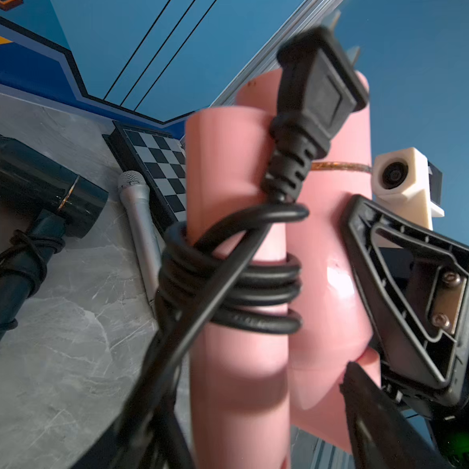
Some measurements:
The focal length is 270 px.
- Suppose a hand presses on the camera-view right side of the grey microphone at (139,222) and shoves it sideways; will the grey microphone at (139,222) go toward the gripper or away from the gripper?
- Away from the gripper
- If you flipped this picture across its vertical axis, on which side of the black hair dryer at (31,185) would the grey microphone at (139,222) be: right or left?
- Left
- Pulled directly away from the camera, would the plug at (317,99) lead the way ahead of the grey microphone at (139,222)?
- No
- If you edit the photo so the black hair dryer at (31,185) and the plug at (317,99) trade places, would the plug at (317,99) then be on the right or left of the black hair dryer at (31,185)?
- Left
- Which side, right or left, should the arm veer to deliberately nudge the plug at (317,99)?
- Right
